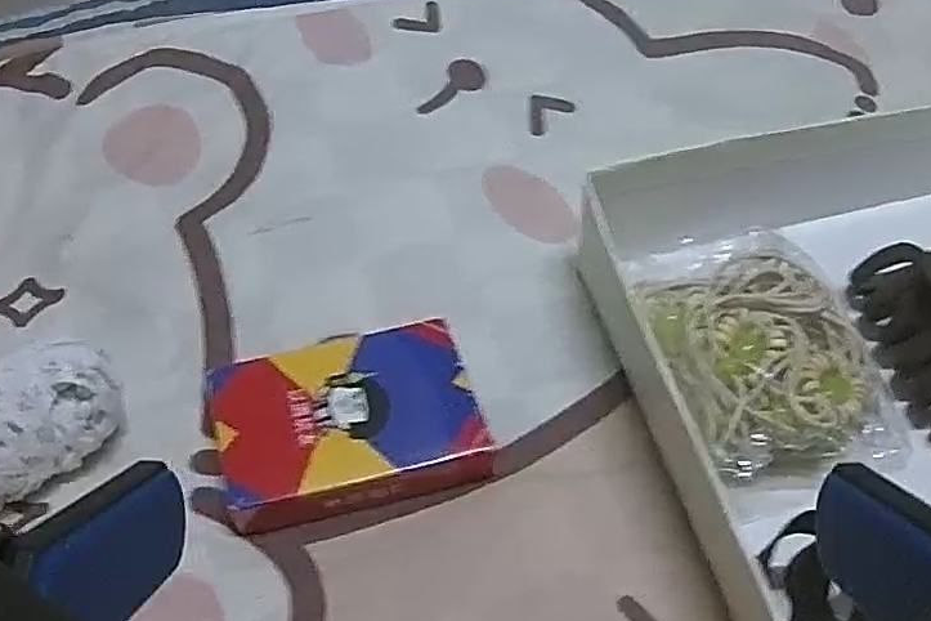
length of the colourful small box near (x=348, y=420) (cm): 8.9
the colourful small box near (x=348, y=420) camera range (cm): 31.9
